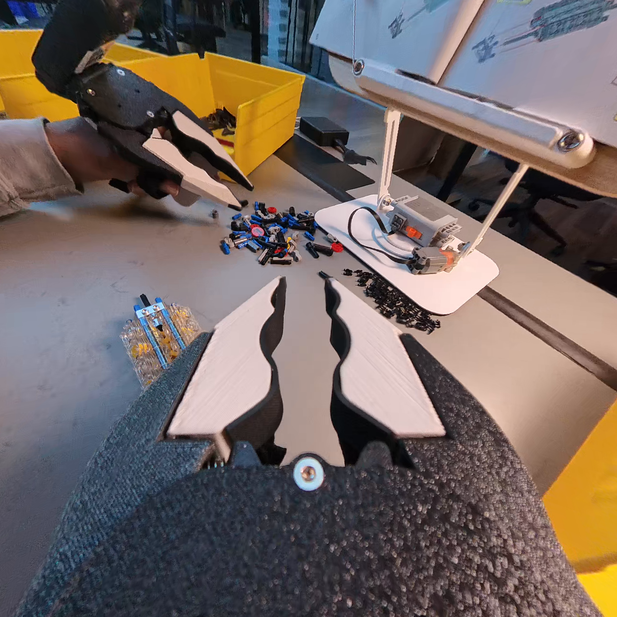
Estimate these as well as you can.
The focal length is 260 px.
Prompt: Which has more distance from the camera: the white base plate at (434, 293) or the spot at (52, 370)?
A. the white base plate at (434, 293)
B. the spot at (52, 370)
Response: A

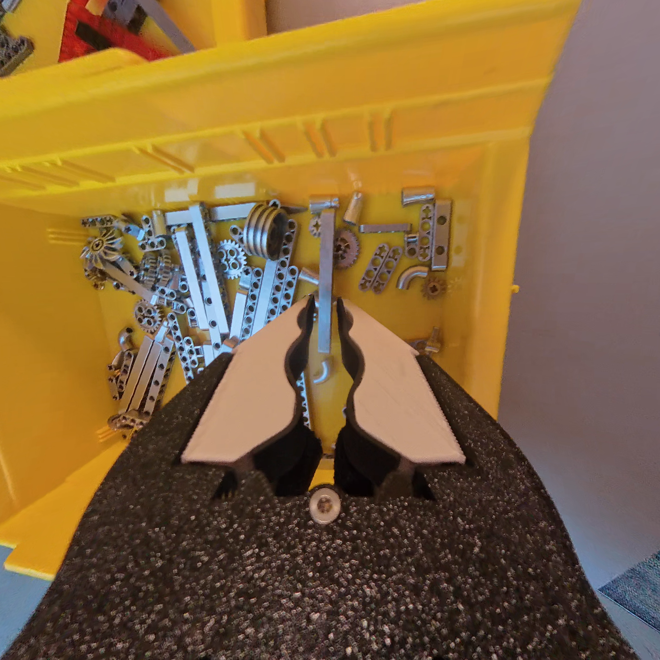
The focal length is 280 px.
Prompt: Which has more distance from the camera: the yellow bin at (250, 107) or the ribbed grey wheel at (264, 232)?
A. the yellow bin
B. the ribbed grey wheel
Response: B

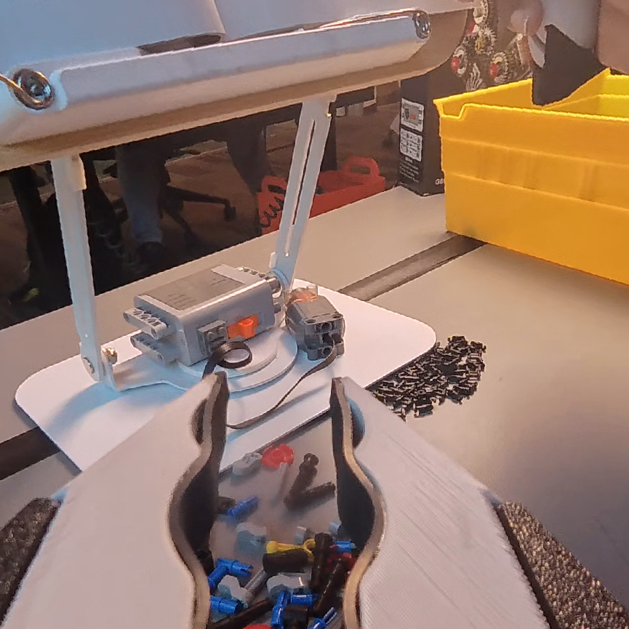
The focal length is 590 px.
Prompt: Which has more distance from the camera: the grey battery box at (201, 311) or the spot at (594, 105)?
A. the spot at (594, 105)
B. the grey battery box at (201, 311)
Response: A

